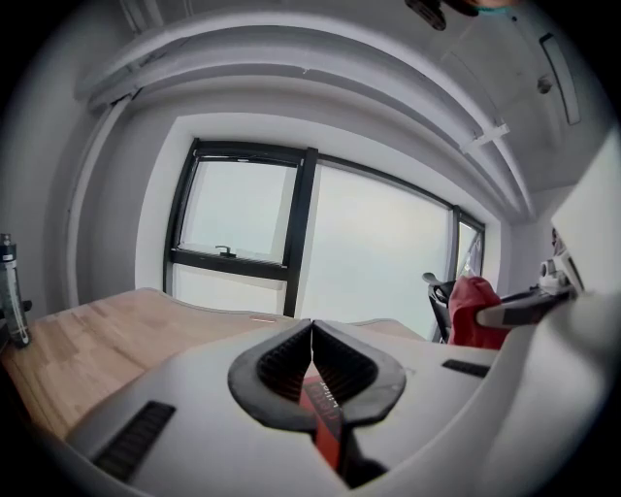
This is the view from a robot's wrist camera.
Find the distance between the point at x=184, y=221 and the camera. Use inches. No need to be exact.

34 inches.

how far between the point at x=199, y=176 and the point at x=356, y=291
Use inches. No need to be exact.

59 inches.

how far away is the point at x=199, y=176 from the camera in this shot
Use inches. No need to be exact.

35 inches.

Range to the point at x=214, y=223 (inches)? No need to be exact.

37 inches.

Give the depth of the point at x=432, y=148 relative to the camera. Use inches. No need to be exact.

33 inches.

